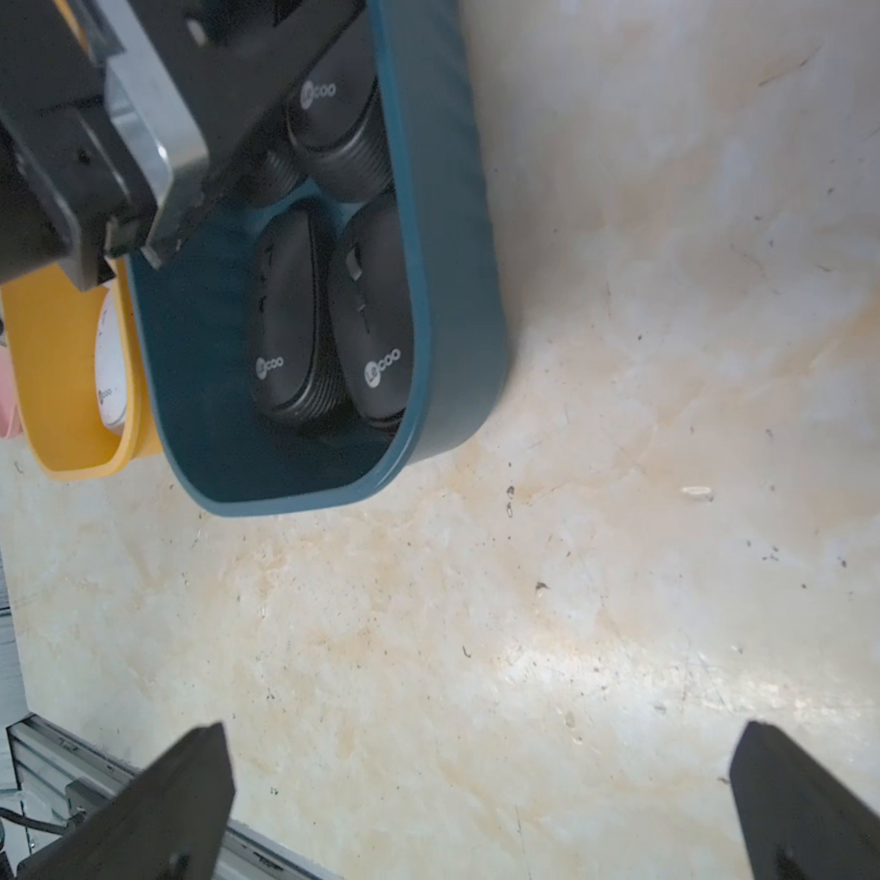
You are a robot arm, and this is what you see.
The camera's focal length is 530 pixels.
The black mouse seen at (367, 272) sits one hundred ninety-eight millimetres from the camera.
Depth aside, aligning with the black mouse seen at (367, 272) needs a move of forty-six millimetres to the left and forty-eight millimetres up.
